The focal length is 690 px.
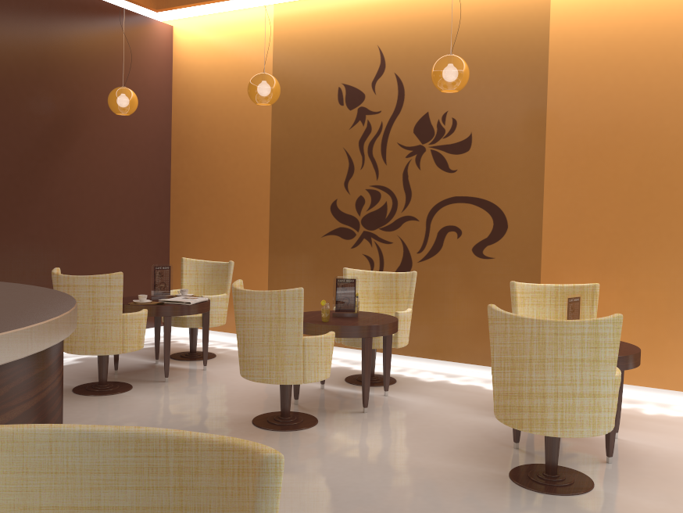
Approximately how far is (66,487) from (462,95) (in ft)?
19.0

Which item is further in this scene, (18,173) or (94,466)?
(18,173)

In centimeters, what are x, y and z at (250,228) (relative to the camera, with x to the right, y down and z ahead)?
(-105, -32, 804)

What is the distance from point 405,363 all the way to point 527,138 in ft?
8.49

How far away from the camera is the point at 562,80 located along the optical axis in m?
6.21

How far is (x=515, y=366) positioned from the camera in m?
3.76

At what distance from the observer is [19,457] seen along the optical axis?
1.56 metres

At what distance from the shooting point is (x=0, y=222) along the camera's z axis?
6.58 metres

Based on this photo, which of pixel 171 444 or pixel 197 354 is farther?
pixel 197 354

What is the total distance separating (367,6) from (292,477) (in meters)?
5.04

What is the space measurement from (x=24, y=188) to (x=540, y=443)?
5.29 meters

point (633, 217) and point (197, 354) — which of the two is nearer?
point (633, 217)

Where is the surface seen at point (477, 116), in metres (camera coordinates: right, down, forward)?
(1.31, -1.35, 6.63)

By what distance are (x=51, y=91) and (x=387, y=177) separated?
3517 millimetres

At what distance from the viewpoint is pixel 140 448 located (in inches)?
63.4

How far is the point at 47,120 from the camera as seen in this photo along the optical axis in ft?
23.1

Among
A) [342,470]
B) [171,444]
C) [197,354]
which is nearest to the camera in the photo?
[171,444]

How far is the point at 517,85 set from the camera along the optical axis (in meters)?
6.41

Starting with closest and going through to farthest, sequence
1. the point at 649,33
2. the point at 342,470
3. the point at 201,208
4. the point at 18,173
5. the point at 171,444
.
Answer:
the point at 171,444 < the point at 342,470 < the point at 649,33 < the point at 18,173 < the point at 201,208

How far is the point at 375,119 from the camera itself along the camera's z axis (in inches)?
283

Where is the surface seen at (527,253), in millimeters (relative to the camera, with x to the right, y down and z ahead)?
(1732, -26, 6427)

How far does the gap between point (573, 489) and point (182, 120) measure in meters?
6.40

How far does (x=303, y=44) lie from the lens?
24.9ft
